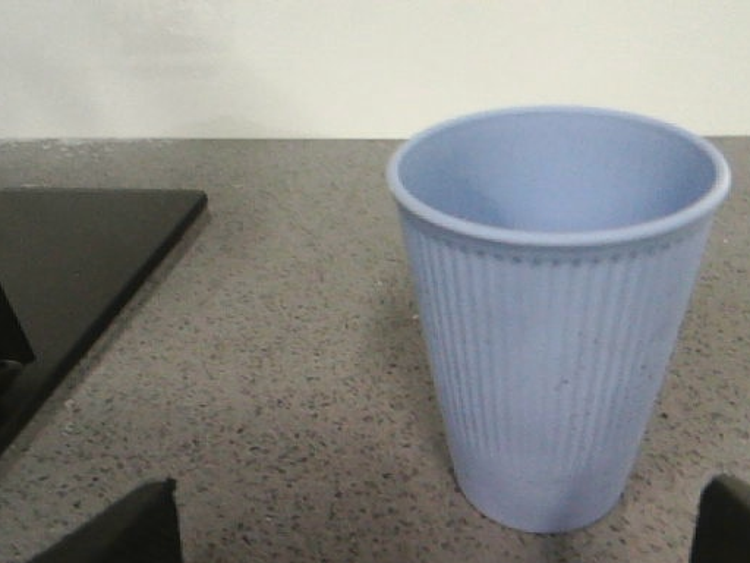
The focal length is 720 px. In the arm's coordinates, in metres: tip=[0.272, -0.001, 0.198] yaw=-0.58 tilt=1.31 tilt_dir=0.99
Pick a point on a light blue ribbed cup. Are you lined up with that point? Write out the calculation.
Light blue ribbed cup: at (554, 220)
Going straight down, the gripper lands: below the picture
Error right in the picture ≈ 0.031 m
Error up in the picture ≈ 0.120 m
Picture right, in the arm's axes = (cos(yaw), sin(yaw)) = (cos(-0.58), sin(-0.58)) = (0.836, -0.548)
Picture up, in the arm's axes = (-sin(yaw), cos(yaw)) = (0.548, 0.836)
Move = error right · picture right + error up · picture up = 0.031 · (0.836, -0.548) + 0.120 · (0.548, 0.836) = (0.092, 0.083) m
New position = tip + move = (0.272, -0.001) + (0.092, 0.083) = (0.364, 0.082) m
Length of the move = √(0.092² + 0.083²) = 0.124 m
Lined up (within 0.02 m)? 0.124 ≥ 0.02, so no
